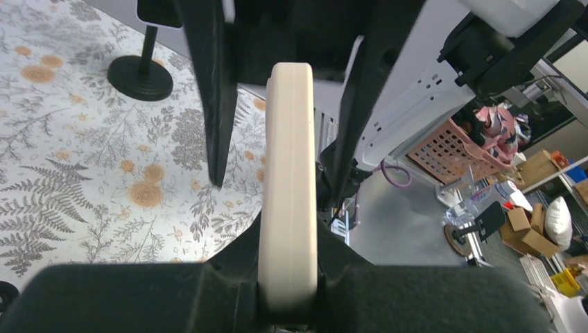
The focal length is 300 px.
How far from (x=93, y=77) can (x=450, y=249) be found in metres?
0.876

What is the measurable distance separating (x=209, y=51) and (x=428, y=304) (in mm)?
148

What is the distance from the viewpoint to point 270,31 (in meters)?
0.168

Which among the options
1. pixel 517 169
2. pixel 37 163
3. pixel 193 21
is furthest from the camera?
pixel 517 169

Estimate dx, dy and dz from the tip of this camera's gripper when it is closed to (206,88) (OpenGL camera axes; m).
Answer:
(-0.044, 0.061, -0.006)

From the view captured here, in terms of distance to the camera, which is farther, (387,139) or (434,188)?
(434,188)

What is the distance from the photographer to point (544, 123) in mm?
4232

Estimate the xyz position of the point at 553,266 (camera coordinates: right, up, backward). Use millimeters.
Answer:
(2424, -912, -2768)

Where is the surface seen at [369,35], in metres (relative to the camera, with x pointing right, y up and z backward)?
(0.036, 0.065, -0.143)

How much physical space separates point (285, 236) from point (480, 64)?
0.409 metres

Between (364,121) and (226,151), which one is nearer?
(364,121)

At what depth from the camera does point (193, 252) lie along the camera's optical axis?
16.81 inches

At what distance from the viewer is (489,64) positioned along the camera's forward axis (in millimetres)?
359

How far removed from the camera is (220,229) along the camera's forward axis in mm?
470

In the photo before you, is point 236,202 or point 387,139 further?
point 236,202

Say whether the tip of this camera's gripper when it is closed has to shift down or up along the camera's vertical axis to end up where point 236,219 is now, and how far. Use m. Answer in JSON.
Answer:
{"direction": "down", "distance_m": 0.064}

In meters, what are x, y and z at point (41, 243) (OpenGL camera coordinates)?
(-0.295, -0.086, -0.342)

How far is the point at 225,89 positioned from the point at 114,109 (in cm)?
43.8

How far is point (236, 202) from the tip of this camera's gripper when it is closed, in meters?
0.383

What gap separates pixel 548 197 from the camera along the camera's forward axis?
355.4 centimetres

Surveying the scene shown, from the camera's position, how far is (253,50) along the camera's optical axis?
0.179m

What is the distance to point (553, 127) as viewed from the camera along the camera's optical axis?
13.330 feet

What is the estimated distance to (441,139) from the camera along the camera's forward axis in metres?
0.855

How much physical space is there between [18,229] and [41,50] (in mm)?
332

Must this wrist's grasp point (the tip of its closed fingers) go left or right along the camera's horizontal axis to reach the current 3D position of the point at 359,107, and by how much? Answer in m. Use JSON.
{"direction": "right", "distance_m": 0.036}

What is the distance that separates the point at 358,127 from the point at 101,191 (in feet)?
1.311

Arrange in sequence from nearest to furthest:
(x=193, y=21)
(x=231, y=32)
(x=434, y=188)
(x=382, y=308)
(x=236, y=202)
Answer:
(x=382, y=308) < (x=193, y=21) < (x=231, y=32) < (x=236, y=202) < (x=434, y=188)
